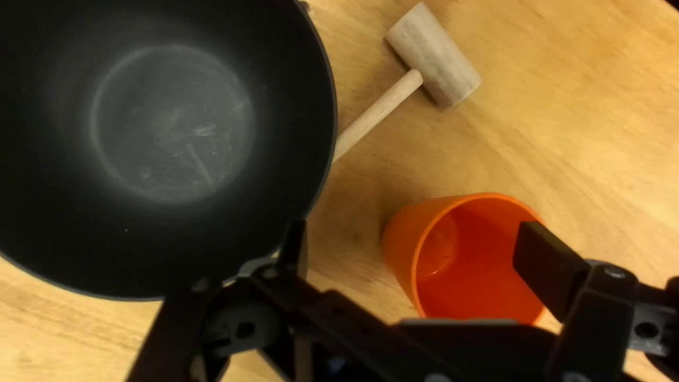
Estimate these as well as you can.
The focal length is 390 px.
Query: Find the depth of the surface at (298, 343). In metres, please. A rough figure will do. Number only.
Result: 0.10
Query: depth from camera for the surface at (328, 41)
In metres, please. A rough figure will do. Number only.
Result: 0.26
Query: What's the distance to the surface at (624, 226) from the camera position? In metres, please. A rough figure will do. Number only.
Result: 0.31
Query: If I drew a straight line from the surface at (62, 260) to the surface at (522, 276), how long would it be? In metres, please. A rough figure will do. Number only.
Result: 0.21
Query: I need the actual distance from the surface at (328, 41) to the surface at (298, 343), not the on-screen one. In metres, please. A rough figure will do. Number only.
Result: 0.21
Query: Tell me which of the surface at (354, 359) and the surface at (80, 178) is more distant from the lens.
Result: surface at (80, 178)
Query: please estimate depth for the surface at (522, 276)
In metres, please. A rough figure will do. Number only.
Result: 0.16
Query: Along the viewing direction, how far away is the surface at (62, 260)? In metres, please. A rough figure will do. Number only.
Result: 0.18
